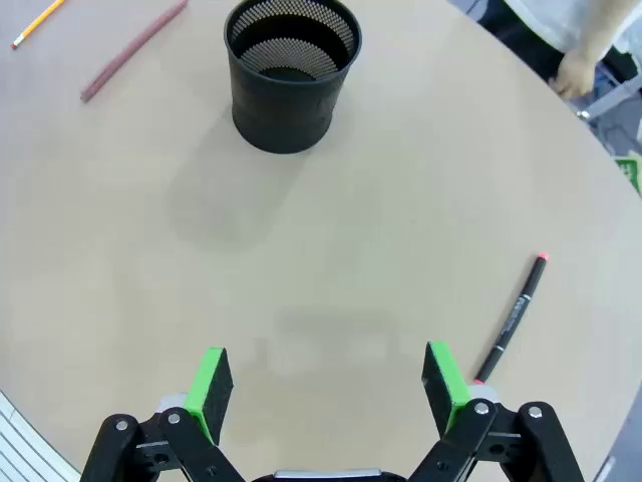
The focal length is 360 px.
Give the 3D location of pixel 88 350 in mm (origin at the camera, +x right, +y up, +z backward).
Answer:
(-178, -77, -234)

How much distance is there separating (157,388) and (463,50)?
0.42m

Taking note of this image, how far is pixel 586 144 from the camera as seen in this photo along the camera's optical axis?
1.110 ft

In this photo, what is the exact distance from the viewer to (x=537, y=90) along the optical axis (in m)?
0.34

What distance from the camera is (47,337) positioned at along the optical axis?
0.23 metres

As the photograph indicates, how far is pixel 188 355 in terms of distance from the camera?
0.25 meters

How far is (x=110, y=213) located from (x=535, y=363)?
15.25 inches

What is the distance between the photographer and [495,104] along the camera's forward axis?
0.32m

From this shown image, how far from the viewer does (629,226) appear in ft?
1.10

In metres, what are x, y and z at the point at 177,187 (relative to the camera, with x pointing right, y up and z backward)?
(-0.110, 0.048, -0.262)

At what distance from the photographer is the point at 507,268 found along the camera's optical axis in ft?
0.97

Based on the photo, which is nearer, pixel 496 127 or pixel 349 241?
pixel 349 241

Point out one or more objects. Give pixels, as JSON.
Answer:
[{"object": "pen holder", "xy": [291, 75]}]

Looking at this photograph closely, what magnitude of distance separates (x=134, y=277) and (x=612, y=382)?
491 millimetres

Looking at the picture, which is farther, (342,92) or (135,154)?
(342,92)

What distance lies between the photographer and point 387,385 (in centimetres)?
26.5

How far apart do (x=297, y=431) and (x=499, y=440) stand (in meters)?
0.19

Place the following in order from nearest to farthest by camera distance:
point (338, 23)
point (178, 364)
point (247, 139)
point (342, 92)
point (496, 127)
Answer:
1. point (338, 23)
2. point (178, 364)
3. point (247, 139)
4. point (342, 92)
5. point (496, 127)
